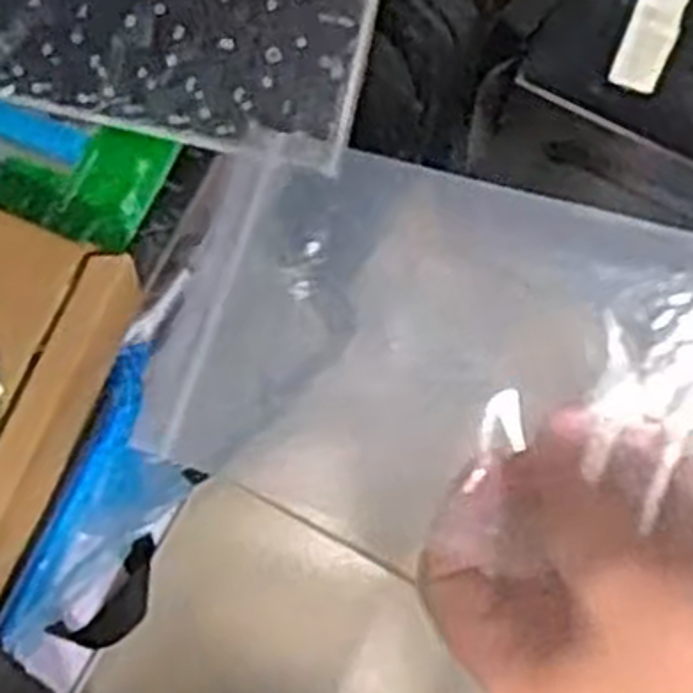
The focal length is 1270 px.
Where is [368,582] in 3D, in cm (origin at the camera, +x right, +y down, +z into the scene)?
(1.9, 20.4, 109.9)

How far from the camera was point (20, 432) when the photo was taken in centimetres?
43.5

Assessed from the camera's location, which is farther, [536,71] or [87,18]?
[536,71]

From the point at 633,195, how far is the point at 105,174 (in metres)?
0.485

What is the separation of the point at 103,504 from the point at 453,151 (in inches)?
16.78

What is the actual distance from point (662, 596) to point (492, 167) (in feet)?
1.764

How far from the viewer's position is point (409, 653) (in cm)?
105.7

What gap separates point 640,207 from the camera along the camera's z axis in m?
0.881

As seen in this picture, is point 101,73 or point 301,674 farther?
point 301,674

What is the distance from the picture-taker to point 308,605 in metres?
1.098

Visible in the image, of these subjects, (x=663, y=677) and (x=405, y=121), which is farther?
(x=405, y=121)

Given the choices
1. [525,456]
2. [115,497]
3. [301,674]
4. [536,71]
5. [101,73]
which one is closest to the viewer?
[525,456]

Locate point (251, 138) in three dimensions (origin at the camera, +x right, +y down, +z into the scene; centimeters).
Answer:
(-3.6, -8.0, 48.2)

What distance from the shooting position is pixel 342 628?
1.104m

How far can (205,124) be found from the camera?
48.3 centimetres

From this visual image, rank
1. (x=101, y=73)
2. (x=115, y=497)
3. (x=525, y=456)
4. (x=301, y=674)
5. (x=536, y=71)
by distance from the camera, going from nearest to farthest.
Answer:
1. (x=525, y=456)
2. (x=101, y=73)
3. (x=115, y=497)
4. (x=536, y=71)
5. (x=301, y=674)

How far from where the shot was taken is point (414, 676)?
1.051 meters

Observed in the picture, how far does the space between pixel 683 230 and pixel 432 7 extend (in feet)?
0.751

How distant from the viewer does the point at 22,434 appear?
0.437 m

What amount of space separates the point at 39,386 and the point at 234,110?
13.1cm

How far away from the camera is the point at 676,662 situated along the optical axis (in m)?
0.358

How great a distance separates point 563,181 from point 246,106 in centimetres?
43.4

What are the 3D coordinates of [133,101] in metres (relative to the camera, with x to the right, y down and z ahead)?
(-0.082, -0.094, 0.481)
